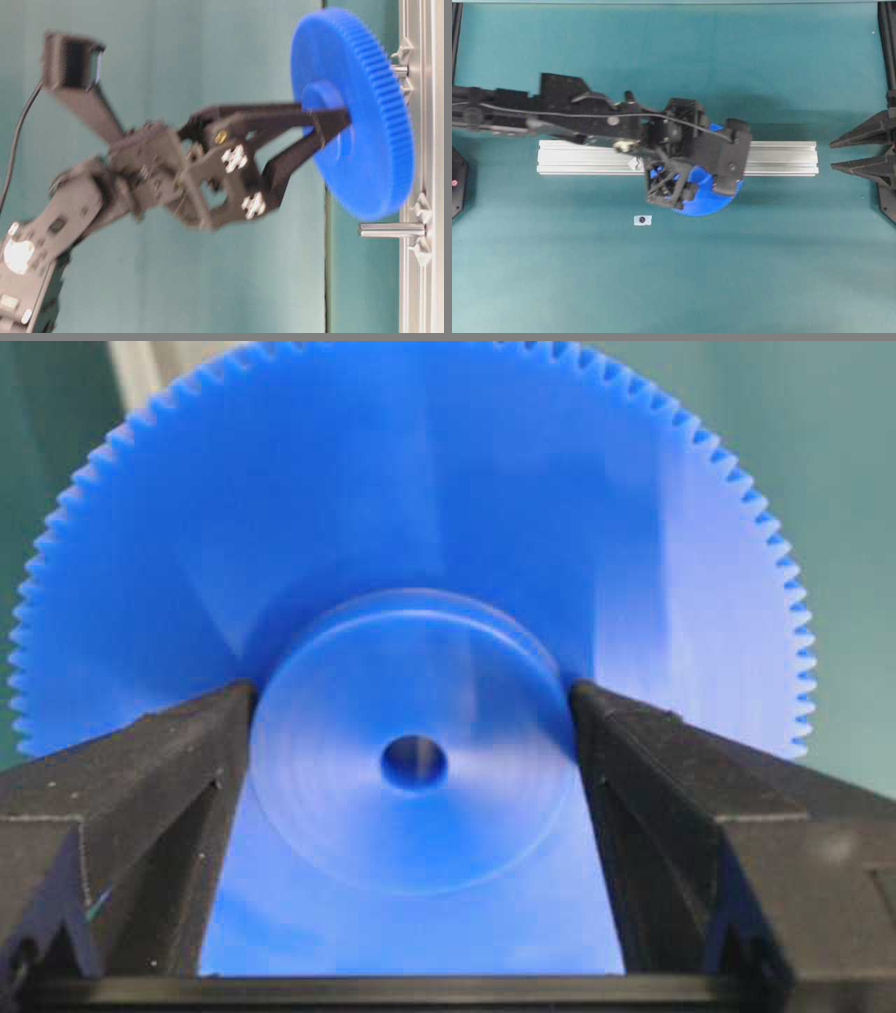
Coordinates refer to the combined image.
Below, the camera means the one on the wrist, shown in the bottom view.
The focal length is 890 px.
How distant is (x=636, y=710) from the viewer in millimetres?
138

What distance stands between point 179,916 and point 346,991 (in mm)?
67

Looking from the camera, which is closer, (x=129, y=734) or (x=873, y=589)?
(x=129, y=734)

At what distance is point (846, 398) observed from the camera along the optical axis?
0.833 feet

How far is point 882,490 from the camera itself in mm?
254

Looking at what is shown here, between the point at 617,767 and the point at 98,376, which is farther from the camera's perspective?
the point at 98,376

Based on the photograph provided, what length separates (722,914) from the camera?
9.4 centimetres

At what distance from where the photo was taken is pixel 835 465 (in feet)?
0.838

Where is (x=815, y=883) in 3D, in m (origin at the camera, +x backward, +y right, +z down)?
(-0.088, 0.038, 0.021)

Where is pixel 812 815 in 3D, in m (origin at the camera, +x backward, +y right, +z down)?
(-0.095, 0.041, 0.016)

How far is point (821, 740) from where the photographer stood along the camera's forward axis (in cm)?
26.3

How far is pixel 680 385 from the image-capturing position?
25.9 cm

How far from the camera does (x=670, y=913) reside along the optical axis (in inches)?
4.91

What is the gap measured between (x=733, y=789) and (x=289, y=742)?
3.23 inches

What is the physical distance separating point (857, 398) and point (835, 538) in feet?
0.132

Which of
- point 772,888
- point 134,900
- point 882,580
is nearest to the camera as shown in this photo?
point 772,888
